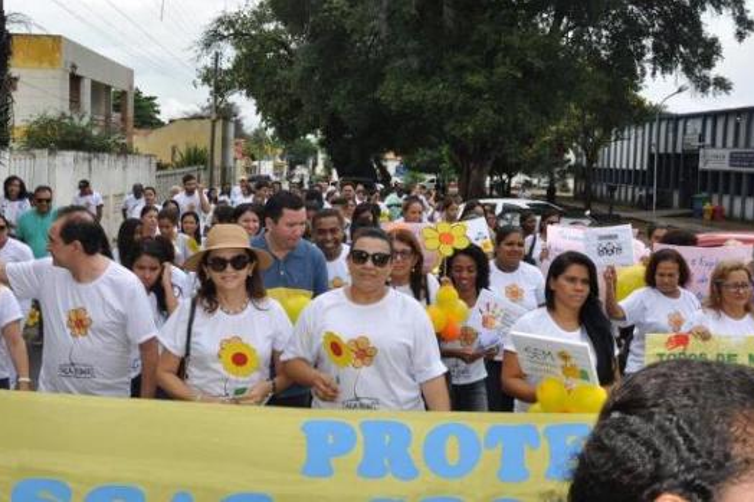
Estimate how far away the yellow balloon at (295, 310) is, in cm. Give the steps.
Edges: (286, 312), (310, 299)
True span ≈ 15.3 cm
Span in the image = √((310 − 286)² + (312 − 299)²) = 27 px
Focal length ≈ 910 px
Depth = focal length × true span ÷ span in the image = 910 × 15.3 ÷ 27 = 515.7 cm
